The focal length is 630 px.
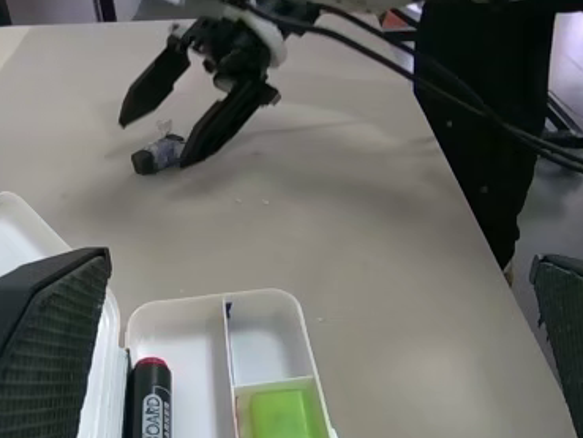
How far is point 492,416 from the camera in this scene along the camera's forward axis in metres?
0.27

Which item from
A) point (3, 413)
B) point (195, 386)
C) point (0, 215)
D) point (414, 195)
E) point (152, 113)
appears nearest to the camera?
point (3, 413)

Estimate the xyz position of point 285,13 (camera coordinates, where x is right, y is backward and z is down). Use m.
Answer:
(-0.005, -0.439, -0.144)

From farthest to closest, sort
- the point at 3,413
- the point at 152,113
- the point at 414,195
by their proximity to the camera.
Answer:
the point at 152,113
the point at 414,195
the point at 3,413

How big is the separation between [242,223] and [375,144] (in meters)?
0.13

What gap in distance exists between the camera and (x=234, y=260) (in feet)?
1.19

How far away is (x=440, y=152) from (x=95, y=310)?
1.282ft

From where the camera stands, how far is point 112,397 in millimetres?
266

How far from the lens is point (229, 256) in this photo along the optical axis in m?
0.36

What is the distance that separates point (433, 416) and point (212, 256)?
0.16 m

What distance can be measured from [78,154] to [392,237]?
0.24 m

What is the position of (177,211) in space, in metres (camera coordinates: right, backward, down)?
(-0.074, -0.403, -0.005)

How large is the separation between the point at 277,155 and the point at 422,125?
0.399 feet

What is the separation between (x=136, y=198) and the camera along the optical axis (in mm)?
416

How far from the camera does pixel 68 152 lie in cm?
46.7

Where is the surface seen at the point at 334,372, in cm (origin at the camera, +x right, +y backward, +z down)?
(2.0, -29.5, 7.3)

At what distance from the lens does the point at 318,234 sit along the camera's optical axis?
1.251ft

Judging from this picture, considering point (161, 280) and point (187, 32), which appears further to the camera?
point (187, 32)

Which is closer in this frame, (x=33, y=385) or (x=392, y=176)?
(x=33, y=385)

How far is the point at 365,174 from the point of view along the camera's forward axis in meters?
0.43

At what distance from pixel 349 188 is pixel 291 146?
69 millimetres

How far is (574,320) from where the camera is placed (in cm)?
9.1

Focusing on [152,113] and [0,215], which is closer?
[0,215]
